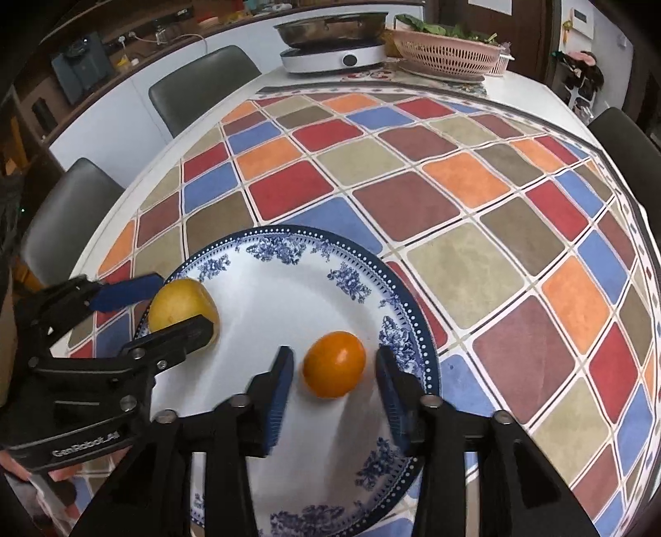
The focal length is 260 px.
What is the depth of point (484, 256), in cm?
16.2
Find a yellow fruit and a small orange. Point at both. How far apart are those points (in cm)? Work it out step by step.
Yellow fruit: at (182, 299), depth ≈ 12.8 cm
Small orange: at (334, 364), depth ≈ 11.3 cm
Offset across the image ≈ 9.2 cm
Depth offset = 12.8 - 11.3 = 1.5 cm
Straight-line distance = sqrt(offset across the image^2 + depth offset^2) = sqrt(9.2^2 + 1.5^2) = 9.3 cm
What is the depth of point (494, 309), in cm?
14.3
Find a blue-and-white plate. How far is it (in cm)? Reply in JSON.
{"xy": [290, 286], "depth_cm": 16.6}
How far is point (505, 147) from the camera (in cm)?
22.5
